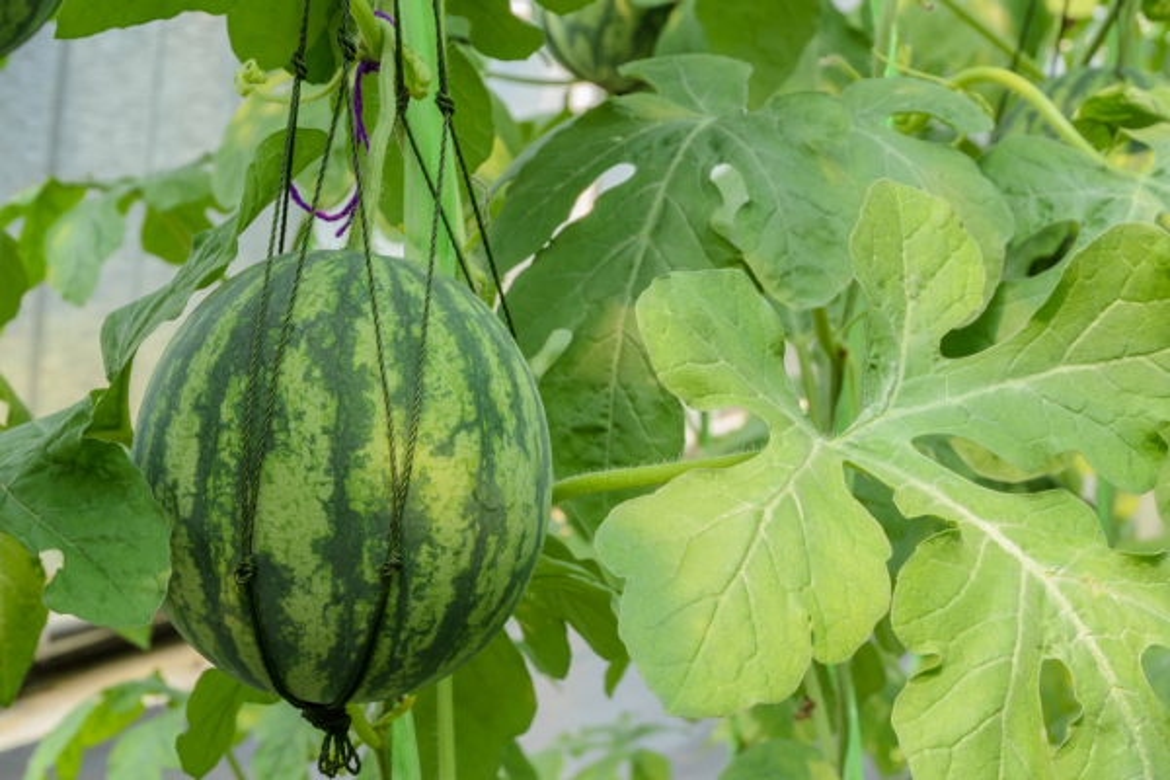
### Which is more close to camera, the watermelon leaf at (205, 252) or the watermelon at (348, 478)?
the watermelon

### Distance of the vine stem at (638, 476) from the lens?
75.1 cm

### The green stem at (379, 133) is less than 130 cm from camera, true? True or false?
true

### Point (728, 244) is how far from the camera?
92.2 cm

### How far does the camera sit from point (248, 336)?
65.9 cm

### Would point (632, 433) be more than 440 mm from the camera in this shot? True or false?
true

